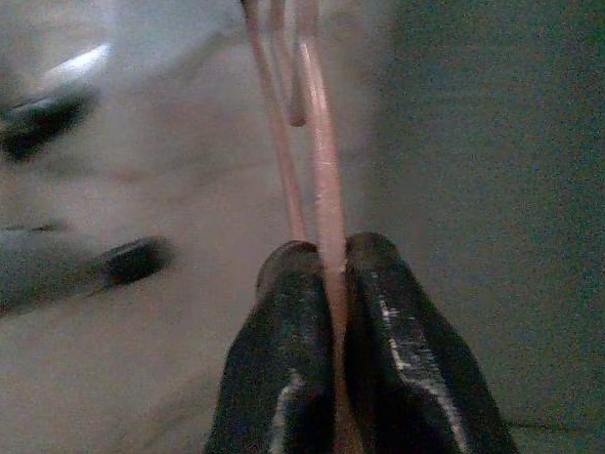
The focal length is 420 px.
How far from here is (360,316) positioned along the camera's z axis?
0.226ft

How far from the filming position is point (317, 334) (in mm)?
62

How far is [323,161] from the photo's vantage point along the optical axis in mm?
96

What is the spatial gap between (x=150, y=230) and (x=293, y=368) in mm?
737

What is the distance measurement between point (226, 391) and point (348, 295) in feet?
0.094

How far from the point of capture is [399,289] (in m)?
0.068

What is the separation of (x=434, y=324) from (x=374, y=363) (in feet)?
0.038

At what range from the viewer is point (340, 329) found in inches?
3.01

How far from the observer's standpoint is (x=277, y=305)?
66mm

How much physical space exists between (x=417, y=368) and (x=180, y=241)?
0.725 meters

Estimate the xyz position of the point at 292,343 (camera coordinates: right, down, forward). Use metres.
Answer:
(-0.001, 0.017, 0.060)

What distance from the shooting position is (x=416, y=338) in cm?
6.1

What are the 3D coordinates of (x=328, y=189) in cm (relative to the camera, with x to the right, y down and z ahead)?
(0.6, -0.9, 9.4)

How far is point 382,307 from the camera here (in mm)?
65
